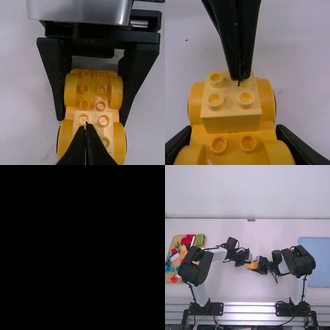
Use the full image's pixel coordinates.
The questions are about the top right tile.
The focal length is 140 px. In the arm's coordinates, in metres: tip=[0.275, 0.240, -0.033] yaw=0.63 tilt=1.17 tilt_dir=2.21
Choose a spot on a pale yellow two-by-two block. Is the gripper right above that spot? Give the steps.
Pale yellow two-by-two block: pixel (231, 119)
Where the gripper would land: (236, 133)
Offset right in the image: about -0.003 m
Offset up in the image: about -0.002 m
Image right, in the arm's axes = (cos(yaw), sin(yaw)) = (cos(0.63), sin(0.63)) = (0.808, 0.589)
Image up, in the arm's axes = (-sin(yaw), cos(yaw)) = (-0.589, 0.808)
Move = offset right * image right + offset up * image up = -0.003 * (0.808, 0.589) + (-0.002) * (-0.589, 0.808) = (-0.001, -0.003) m
New position = tip + move = (0.275, 0.240) + (-0.001, -0.003) = (0.274, 0.237) m
Distance to move = sqrt((-0.001)^2 + (-0.003)^2) = 0.003 m
Lined up (within 0.02 m)? 0.003 < 0.02, so yes
